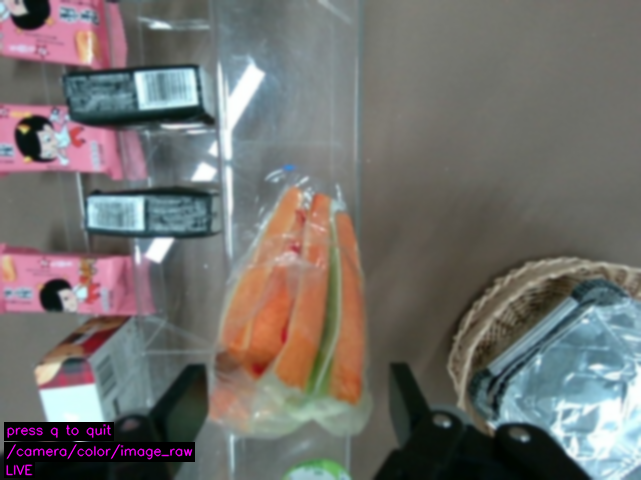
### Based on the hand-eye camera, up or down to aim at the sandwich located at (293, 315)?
up

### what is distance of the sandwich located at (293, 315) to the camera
13.8 centimeters

